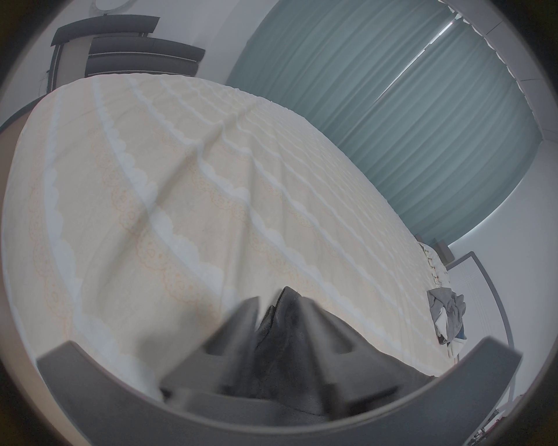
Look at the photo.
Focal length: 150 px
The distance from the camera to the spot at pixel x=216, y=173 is 155 mm.
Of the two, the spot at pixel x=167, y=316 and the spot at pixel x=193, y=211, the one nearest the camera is the spot at pixel x=167, y=316.
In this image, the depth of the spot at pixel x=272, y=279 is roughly 124 mm.
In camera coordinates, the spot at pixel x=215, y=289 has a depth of 92 mm.
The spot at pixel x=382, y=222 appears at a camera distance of 476 mm.
